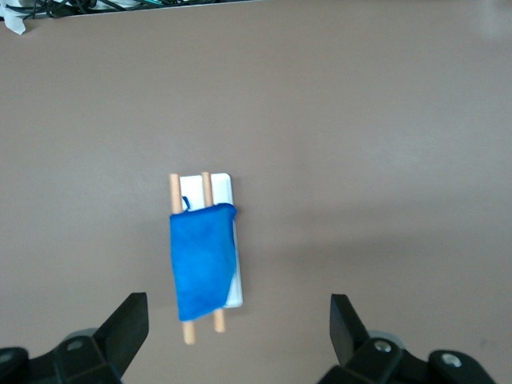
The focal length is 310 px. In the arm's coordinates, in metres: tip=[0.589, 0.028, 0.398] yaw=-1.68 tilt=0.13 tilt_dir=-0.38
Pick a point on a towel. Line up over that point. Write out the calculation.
Towel: at (204, 259)
Where the gripper would land: (246, 237)
Gap right in the image ≈ -0.059 m
Gap up in the image ≈ -0.018 m
Image right, in the arm's axes = (cos(yaw), sin(yaw)) = (cos(-1.68), sin(-1.68)) = (-0.109, -0.994)
Image up, in the arm's axes = (-sin(yaw), cos(yaw)) = (0.994, -0.109)
Move = gap right × image right + gap up × image up = -0.059 × (-0.109, -0.994) + (-0.018) × (0.994, -0.109) = (-0.011, 0.061) m
New position = tip + move = (0.589, 0.028) + (-0.011, 0.061) = (0.578, 0.089) m
Length of the move = √((-0.011)² + 0.061²) = 0.062 m
Already lined up (within 0.02 m)? 0.062 ≥ 0.02, so no
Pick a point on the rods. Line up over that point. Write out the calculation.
Rods: at (174, 193)
Where the gripper would land: (246, 237)
Gap right in the image ≈ -0.098 m
Gap up in the image ≈ 0.078 m
Image right, in the arm's axes = (cos(yaw), sin(yaw)) = (cos(-1.68), sin(-1.68)) = (-0.109, -0.994)
Image up, in the arm's axes = (-sin(yaw), cos(yaw)) = (0.994, -0.109)
Move = gap right × image right + gap up × image up = -0.098 × (-0.109, -0.994) + 0.078 × (0.994, -0.109) = (0.088, 0.089) m
New position = tip + move = (0.589, 0.028) + (0.088, 0.089) = (0.677, 0.117) m
Length of the move = √(0.088² + 0.089²) = 0.125 m
Already lined up (within 0.02 m)? 0.125 ≥ 0.02, so no
